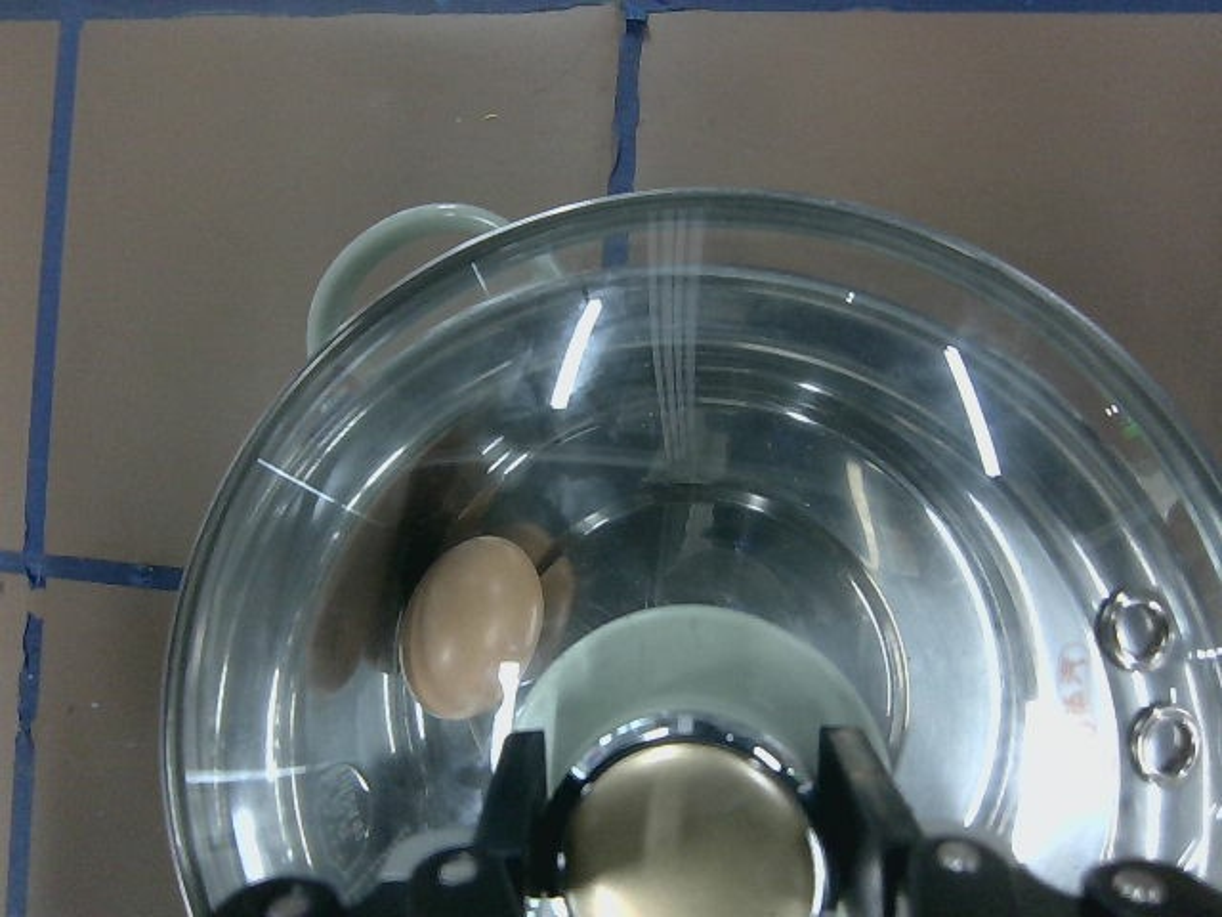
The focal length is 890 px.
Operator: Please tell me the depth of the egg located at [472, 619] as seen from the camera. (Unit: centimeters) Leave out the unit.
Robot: 27.0
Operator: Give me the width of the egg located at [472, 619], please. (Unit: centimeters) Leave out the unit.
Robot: 4.1
